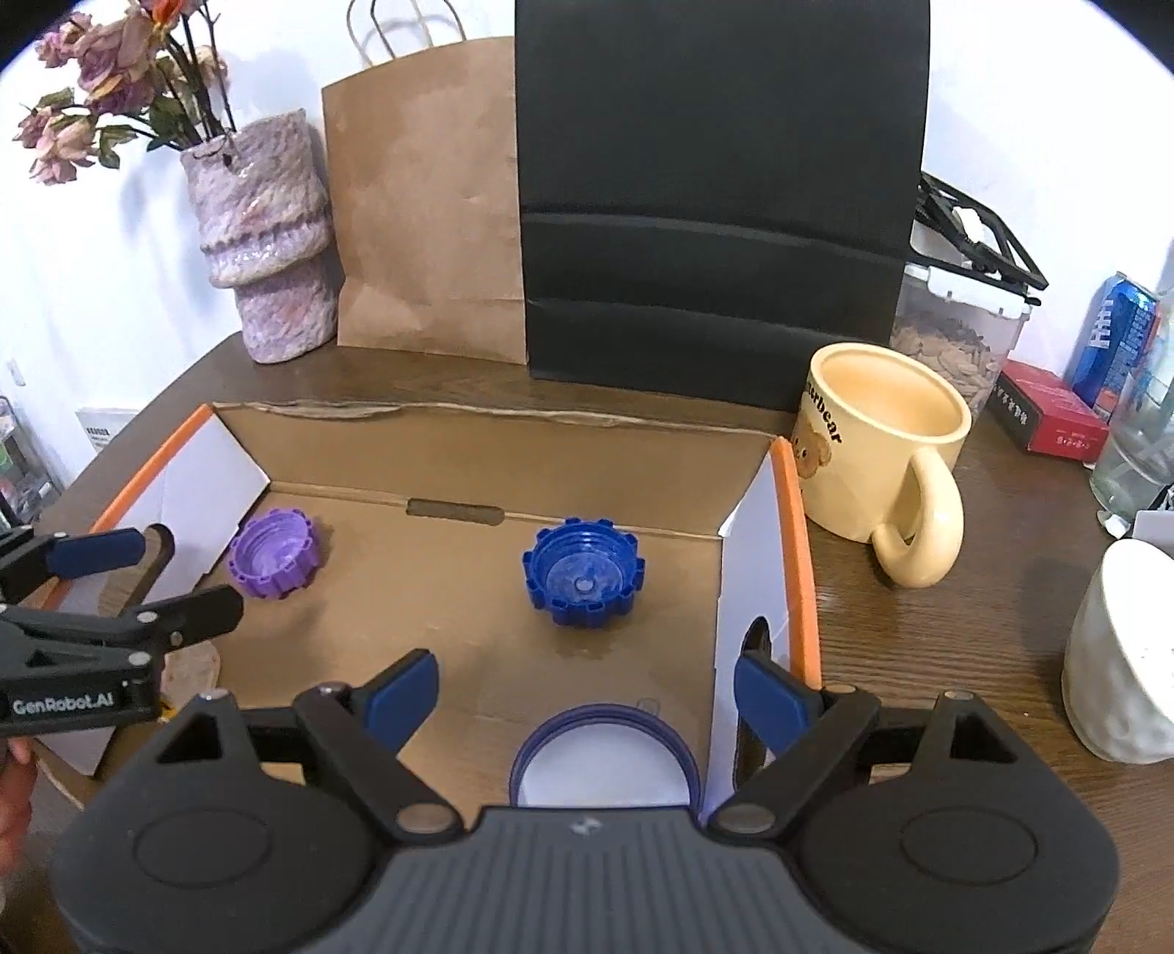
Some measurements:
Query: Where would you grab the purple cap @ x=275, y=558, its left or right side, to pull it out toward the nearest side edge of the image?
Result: left
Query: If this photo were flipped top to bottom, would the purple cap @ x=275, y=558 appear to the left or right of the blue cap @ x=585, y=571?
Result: left
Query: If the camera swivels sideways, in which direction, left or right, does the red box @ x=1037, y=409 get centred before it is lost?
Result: right
